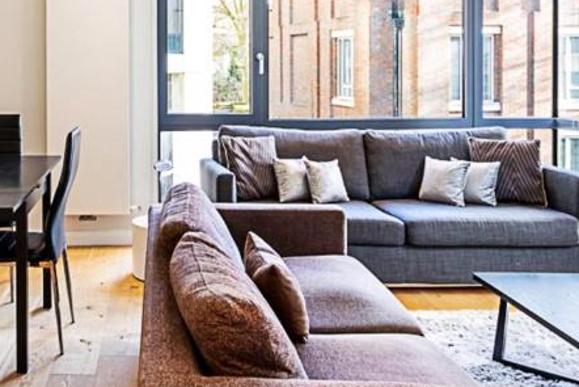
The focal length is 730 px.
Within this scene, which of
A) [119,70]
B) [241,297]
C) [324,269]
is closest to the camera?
[241,297]

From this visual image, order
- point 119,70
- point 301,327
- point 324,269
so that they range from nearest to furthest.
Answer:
point 301,327
point 324,269
point 119,70

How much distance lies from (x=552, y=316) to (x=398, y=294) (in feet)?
5.17

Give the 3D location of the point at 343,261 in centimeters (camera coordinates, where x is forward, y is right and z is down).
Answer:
(338, 22, 29)

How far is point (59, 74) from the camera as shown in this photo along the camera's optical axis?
4.88 m

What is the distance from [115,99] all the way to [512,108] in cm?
296

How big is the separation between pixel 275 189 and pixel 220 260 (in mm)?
2685

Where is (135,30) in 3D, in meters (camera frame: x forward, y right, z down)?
(5.06, -1.10, -1.16)

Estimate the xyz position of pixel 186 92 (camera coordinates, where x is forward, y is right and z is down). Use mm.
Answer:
(5312, -756, -740)

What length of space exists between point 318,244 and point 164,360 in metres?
1.93

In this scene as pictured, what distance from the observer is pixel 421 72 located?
5629mm

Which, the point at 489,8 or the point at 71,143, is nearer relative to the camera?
the point at 71,143

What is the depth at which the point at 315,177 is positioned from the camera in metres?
4.76

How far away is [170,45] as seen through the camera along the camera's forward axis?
5.22 metres

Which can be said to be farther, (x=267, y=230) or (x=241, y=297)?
(x=267, y=230)

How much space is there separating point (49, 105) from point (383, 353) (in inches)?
131

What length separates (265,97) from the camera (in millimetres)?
5389

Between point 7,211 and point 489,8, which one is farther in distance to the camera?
point 489,8

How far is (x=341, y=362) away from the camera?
231 centimetres

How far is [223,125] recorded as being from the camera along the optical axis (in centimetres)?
531

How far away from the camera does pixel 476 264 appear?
4.51 metres

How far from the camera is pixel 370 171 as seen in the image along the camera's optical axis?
5032mm

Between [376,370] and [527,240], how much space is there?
250 centimetres
